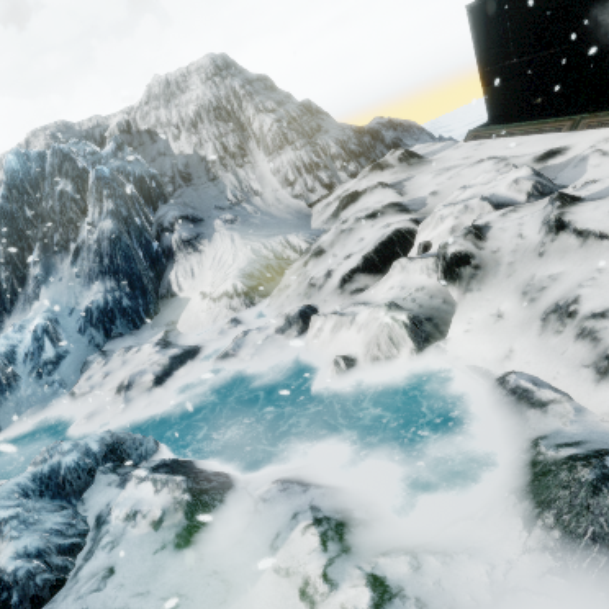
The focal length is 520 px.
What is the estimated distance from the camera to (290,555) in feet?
14.4

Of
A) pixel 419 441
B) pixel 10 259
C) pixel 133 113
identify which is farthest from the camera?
pixel 133 113

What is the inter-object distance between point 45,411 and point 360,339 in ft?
21.6

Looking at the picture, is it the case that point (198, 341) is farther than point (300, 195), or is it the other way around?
point (300, 195)

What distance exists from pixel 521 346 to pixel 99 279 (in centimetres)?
1052

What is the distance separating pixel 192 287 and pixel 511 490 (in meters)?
9.66

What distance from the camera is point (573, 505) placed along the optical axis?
3.90 m

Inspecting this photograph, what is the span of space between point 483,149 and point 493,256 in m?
6.12

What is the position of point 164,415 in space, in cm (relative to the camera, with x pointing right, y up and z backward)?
(-229, -181, -822)

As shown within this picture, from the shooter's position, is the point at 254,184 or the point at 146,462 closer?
the point at 146,462

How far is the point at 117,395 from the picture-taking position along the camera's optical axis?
9081 millimetres

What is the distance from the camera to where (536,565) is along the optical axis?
12.5 ft

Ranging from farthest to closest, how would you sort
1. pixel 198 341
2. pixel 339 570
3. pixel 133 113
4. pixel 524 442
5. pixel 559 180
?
pixel 133 113
pixel 198 341
pixel 559 180
pixel 524 442
pixel 339 570

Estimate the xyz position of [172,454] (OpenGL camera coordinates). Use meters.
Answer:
(-1.85, -2.10, -7.00)

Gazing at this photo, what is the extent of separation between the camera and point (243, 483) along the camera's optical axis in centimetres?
570

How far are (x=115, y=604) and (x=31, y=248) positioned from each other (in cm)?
1253

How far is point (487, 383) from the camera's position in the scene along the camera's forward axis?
599 centimetres

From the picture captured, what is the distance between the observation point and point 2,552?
512 centimetres

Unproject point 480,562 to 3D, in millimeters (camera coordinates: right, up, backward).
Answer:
(1322, -1966, -3953)

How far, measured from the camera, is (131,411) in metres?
8.51

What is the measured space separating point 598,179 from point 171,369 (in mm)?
7364

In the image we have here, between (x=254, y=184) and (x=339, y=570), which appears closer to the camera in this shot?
(x=339, y=570)

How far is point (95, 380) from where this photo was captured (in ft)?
33.0
